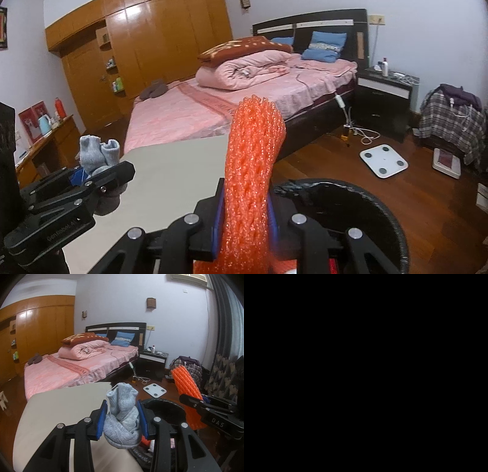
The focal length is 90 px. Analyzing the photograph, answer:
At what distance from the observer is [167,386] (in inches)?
57.65

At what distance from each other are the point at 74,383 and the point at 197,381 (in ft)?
6.030

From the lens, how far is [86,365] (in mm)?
1051

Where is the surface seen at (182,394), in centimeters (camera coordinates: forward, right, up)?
(14.3, 11.1, -3.8)

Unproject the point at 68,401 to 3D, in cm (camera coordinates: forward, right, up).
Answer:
(42.4, -28.5, -14.8)

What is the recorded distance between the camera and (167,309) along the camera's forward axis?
1345 mm

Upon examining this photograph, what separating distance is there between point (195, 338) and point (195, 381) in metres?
0.812

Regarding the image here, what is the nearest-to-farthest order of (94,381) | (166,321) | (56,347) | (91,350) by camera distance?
1. (94,381)
2. (91,350)
3. (166,321)
4. (56,347)

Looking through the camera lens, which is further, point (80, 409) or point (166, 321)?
point (166, 321)

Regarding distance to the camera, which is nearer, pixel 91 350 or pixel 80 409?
pixel 80 409

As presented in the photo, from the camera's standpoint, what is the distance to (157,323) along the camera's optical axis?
1.563 meters

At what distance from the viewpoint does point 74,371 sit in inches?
35.72

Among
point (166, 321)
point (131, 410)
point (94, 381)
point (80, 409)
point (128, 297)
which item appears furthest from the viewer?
point (128, 297)

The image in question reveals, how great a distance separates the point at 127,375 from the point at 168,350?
3.120 feet

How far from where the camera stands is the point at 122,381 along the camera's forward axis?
1.559 meters

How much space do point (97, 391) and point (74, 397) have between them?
0.137 m

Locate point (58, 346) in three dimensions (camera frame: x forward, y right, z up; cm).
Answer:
(269.1, -224.9, 97.6)

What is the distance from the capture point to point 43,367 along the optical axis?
98.0 cm

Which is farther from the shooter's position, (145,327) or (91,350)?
(145,327)

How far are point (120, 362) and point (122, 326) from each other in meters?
1.034

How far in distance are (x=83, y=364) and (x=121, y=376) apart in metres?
0.635

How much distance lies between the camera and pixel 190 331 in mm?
1267

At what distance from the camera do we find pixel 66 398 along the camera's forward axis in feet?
1.436
